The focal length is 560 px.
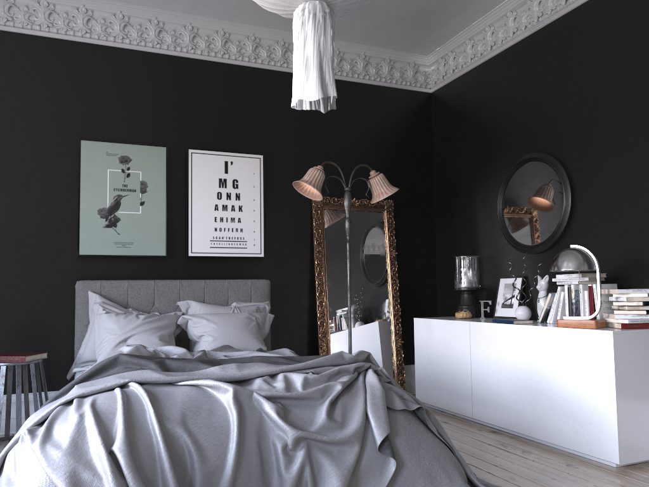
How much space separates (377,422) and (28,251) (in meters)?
3.61

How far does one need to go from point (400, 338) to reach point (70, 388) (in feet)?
12.3

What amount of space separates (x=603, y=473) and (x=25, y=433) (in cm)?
333

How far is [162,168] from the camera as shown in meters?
5.40

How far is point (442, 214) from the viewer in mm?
6486

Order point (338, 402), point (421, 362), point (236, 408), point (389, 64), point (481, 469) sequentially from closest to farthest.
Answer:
point (236, 408) < point (338, 402) < point (481, 469) < point (421, 362) < point (389, 64)

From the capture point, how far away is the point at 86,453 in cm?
251

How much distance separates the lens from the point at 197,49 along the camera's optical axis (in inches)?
222

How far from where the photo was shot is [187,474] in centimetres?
262

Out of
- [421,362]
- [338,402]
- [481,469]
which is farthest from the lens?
[421,362]

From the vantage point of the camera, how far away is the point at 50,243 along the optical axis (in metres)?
5.03

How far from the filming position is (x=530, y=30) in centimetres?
518

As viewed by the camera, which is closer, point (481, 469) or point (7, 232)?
point (481, 469)

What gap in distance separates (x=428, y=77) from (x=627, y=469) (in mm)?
4693

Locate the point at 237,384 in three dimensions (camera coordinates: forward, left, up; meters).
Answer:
(3.19, 0.49, -0.74)

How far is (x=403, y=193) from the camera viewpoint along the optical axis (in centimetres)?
648

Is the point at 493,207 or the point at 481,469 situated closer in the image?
the point at 481,469

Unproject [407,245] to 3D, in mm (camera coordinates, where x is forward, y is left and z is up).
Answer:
(6463, -959, 111)

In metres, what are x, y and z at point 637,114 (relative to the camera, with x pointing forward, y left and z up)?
(4.20, -2.34, 1.05)

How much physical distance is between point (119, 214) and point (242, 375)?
2.72m

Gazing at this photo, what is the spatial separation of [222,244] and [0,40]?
2.65 metres

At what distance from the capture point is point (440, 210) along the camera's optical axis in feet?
21.4

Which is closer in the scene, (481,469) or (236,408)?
(236,408)
